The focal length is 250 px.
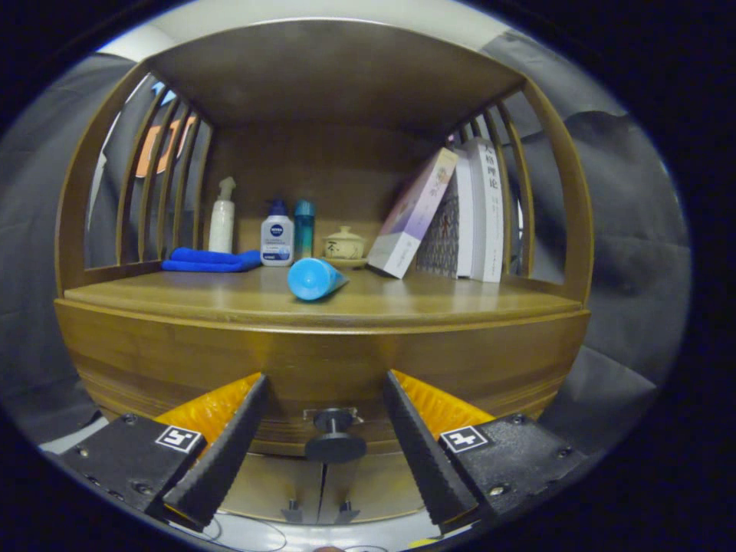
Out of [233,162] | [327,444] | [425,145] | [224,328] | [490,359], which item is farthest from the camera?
[425,145]

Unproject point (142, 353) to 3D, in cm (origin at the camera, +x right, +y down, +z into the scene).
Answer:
(-15.4, 6.4, 10.9)

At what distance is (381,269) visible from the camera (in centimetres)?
33.3

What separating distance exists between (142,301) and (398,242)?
291 millimetres

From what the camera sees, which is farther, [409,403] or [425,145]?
[425,145]

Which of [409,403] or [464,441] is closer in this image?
[464,441]

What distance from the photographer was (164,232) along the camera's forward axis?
0.929 ft

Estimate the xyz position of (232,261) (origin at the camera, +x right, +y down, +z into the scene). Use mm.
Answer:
(-189, -24, 310)

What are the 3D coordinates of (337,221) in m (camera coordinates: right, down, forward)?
(-0.057, -0.124, 0.474)

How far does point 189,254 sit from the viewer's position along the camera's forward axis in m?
0.296

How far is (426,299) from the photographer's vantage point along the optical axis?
0.660 feet

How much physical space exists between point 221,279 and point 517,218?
0.409m

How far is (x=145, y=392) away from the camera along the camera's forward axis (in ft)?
0.363

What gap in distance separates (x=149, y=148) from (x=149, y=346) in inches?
39.52

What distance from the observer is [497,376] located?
16.3cm

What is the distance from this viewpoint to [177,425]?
5.9 cm

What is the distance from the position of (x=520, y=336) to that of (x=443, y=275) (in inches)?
9.27

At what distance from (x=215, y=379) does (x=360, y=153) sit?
51.3 centimetres

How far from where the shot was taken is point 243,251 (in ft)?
1.461

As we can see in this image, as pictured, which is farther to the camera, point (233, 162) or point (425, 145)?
point (425, 145)

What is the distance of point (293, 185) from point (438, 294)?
0.379m

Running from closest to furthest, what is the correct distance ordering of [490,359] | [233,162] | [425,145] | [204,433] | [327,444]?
[204,433] < [327,444] < [490,359] < [233,162] < [425,145]

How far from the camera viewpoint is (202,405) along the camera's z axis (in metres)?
0.082
